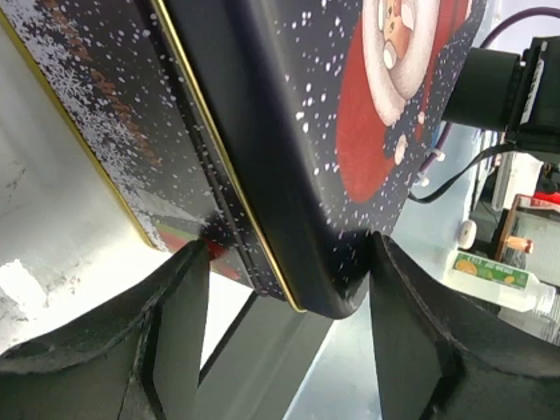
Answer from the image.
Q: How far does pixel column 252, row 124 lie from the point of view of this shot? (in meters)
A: About 0.092 m.
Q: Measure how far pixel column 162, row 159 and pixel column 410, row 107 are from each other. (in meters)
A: About 0.071 m apart.
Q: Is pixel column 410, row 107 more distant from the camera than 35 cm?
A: No
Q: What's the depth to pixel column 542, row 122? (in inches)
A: 13.9 in from the camera.
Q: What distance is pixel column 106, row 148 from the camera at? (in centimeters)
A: The camera is 12.8 cm from pixel column 106, row 148.
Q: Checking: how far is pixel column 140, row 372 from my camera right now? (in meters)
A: I'd estimate 0.082 m.
